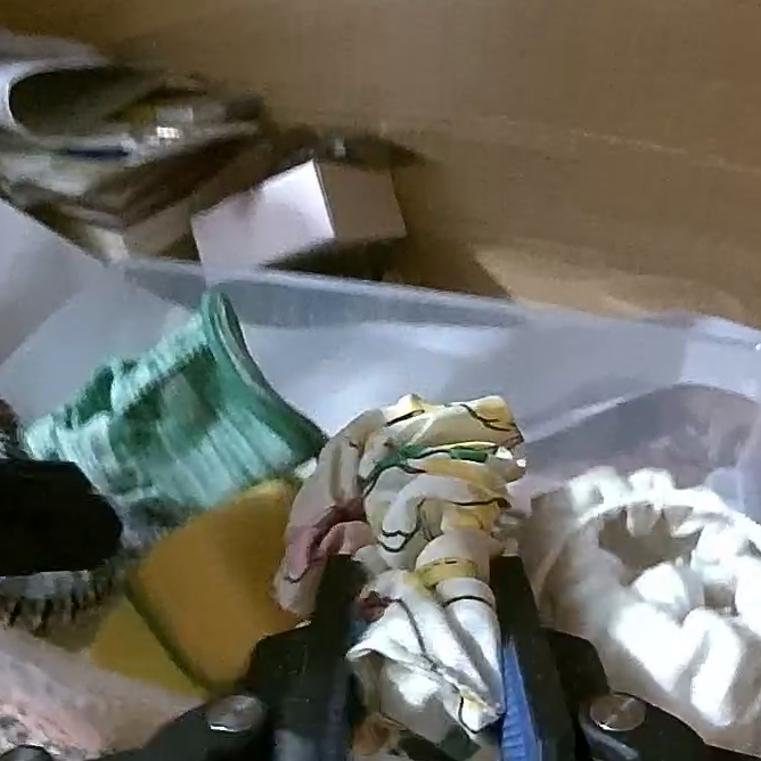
**Question:** A vertical line starts at the photo's centre and slides sideways. To reach a side edge without ever crossing the white scrunchie at (646,603), which way should it slide, right or left?
**Answer:** left

**Question:** If the camera pans right, does the white scrunchie at (646,603) leave the frame earlier or later than whatever is at the centre right now?
**Answer:** later

